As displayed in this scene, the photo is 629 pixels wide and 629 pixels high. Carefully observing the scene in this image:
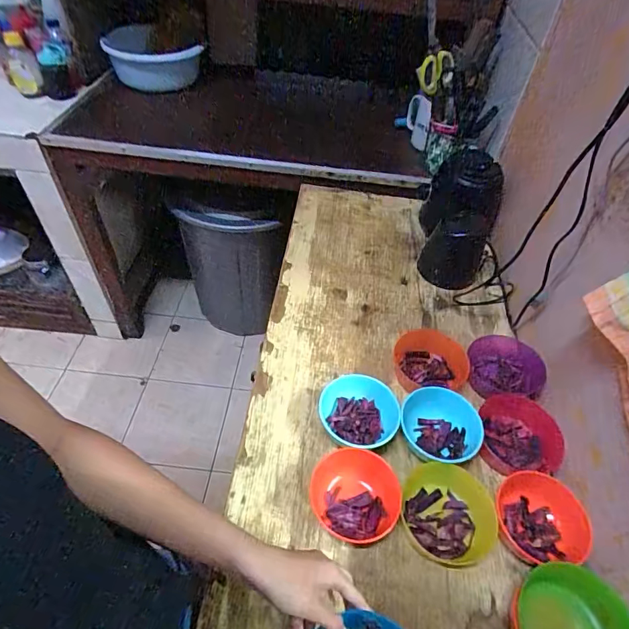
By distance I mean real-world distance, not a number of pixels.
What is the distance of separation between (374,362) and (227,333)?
959 mm

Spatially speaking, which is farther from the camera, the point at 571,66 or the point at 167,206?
the point at 167,206

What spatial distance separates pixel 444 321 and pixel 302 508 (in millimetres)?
418

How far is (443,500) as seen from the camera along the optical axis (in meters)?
0.564

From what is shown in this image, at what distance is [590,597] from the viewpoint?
0.455 meters

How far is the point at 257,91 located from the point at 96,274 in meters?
0.743

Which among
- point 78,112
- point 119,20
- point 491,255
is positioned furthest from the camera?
point 78,112

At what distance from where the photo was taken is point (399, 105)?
106.2cm

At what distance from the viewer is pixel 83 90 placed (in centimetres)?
109.8

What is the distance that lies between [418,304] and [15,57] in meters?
1.114

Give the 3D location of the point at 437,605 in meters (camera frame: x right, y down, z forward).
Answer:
(0.141, 0.334, 0.493)

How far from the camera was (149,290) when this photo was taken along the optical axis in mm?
1482

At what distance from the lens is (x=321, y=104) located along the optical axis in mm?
1127

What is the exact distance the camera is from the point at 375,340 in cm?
74.8

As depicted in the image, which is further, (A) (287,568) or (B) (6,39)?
(B) (6,39)

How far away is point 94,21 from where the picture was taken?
39.55 inches

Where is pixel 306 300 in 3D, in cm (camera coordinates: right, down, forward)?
(-1.4, -2.5, 77.9)

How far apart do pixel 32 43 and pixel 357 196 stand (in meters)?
0.869

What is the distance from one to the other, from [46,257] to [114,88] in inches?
20.88

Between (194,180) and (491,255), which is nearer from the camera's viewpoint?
(491,255)

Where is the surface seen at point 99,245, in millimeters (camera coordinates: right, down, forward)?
(-626, -202, 1252)

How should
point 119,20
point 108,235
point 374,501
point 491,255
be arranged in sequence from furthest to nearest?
point 108,235 > point 119,20 > point 491,255 > point 374,501

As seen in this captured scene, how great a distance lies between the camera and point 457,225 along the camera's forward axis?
2.811 feet
